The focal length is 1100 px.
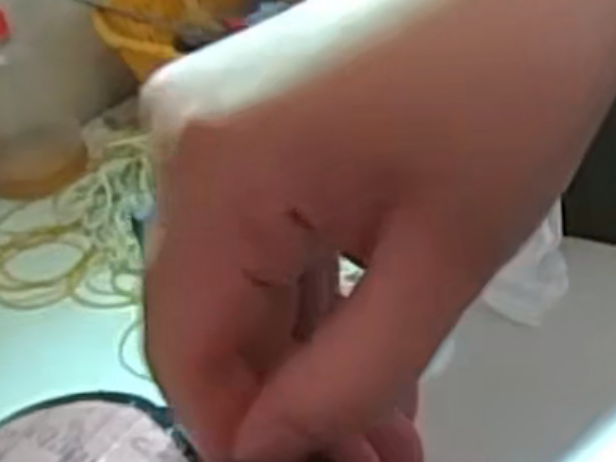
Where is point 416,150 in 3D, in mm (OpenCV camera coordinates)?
(20, -15, 200)

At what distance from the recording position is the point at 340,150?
0.196m

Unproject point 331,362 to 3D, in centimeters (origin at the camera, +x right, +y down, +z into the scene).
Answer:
(0.5, 2.4, 20.5)

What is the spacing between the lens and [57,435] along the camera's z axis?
48.8 cm

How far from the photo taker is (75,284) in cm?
64.6

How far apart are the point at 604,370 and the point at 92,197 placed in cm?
32.7

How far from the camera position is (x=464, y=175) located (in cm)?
20.4

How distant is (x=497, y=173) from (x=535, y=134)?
0.011 meters

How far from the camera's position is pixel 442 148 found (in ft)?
0.661

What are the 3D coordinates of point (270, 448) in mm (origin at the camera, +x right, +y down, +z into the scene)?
(-7, 41, 213)

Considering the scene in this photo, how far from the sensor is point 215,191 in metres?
0.196

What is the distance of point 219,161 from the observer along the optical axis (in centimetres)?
19.5

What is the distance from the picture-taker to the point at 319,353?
206 mm

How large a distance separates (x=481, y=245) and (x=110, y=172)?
0.507 m

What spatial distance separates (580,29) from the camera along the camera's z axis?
20.8 centimetres

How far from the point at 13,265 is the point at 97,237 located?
47 millimetres
